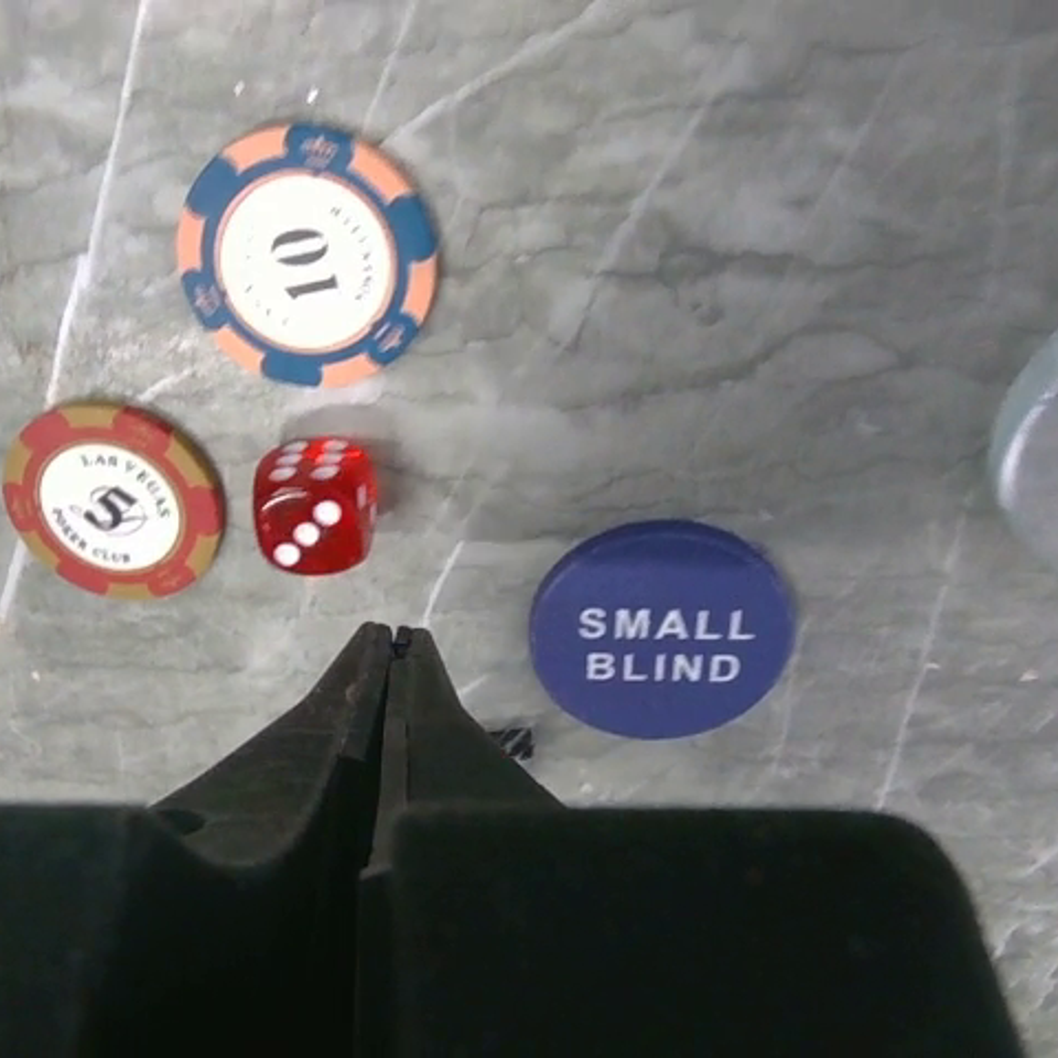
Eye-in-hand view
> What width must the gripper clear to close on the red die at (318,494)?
about 1.9 centimeters
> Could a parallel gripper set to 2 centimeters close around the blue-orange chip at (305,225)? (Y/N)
N
